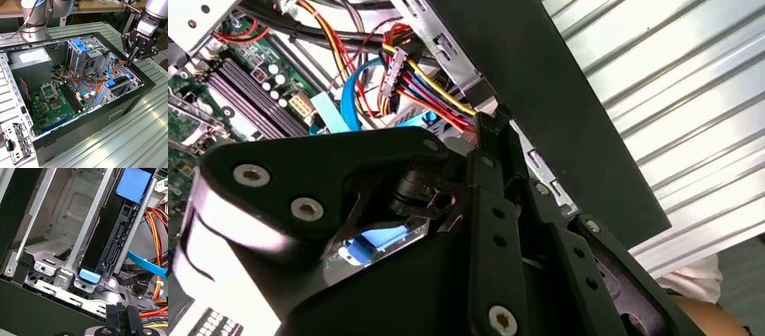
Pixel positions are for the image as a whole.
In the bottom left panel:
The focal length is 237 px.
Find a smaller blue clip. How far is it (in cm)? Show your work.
Position in the image: (89, 274)
Edges: (79, 272), (99, 280)
Size in pixels = √((99 - 79)² + (280 - 272)²) = 22 px
Actual size ≈ 1.7 cm
Depth = focal length × actual size / size in pixels = 237 × 1.7 / 22 = 18.3 cm
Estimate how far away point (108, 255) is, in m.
0.20
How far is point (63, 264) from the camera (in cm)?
20.2
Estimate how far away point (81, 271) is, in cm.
18.9
